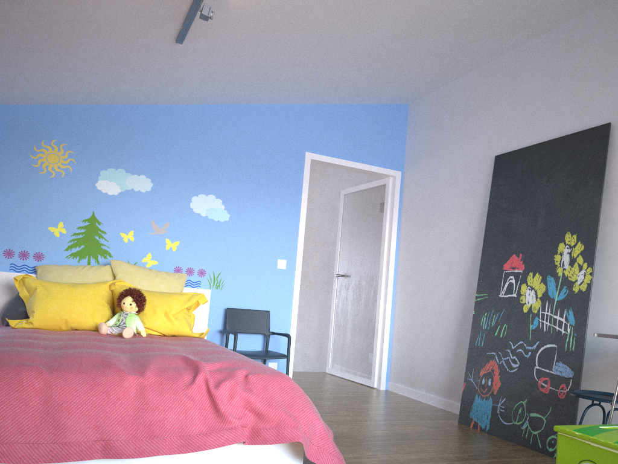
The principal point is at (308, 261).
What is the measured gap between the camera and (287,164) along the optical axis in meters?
4.79

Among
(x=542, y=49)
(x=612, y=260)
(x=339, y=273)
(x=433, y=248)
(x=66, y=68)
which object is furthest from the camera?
(x=339, y=273)

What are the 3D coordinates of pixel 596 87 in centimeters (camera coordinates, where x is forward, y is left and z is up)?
(338, -182, 110)

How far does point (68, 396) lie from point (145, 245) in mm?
2326

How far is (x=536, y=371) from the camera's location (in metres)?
3.34

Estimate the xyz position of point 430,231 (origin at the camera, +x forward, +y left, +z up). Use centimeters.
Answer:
(480, -109, 27)

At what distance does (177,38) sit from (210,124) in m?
1.42

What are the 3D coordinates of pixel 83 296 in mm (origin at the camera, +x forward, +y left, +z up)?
(3449, 1455, -229)

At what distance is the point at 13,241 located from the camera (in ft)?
12.7

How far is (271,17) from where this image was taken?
3.01 m

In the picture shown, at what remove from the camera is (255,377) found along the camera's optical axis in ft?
7.98

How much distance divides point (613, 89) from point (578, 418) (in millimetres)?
2017

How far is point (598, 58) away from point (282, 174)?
254cm

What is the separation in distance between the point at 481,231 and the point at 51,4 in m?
3.22

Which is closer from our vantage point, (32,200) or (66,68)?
(66,68)

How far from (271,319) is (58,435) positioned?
9.05 feet

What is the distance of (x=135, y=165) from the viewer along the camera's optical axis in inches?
167

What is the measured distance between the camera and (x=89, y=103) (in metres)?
4.10

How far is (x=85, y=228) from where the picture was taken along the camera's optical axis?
408 cm

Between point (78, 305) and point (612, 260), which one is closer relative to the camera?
point (612, 260)

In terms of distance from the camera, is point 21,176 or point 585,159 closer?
point 585,159

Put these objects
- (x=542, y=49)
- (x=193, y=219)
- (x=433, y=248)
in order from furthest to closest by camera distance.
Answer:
(x=433, y=248) > (x=193, y=219) > (x=542, y=49)

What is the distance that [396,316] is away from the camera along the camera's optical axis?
514cm
